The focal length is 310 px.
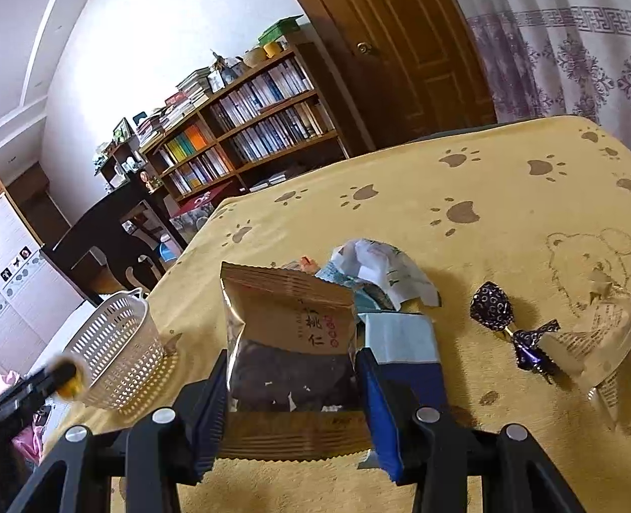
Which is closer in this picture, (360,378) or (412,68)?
(360,378)

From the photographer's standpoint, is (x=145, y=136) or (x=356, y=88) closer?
(x=356, y=88)

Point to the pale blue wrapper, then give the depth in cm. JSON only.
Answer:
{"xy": [399, 337], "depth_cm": 20.5}

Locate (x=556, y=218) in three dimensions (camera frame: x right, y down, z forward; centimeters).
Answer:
(24.3, -4.3, 24.0)

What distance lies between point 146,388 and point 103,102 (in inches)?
124.52

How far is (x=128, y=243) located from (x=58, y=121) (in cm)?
373.5

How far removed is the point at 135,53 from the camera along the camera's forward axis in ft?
5.834

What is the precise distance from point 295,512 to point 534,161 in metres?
0.457

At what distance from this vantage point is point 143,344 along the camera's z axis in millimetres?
300

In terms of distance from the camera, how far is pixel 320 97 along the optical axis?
4.798 feet

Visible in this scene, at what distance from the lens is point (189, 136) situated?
2.020 metres

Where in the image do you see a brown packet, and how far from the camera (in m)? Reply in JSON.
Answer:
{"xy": [291, 342], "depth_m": 0.104}

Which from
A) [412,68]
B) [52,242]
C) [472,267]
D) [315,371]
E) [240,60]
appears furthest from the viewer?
[52,242]

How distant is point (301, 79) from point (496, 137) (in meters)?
1.350

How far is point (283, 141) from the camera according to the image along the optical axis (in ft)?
5.845

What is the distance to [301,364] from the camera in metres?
0.101

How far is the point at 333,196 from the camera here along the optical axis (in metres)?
0.484

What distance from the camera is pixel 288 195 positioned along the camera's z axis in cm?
56.3

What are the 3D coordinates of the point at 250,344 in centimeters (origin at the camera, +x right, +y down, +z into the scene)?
(-2.2, 3.0, 10.1)
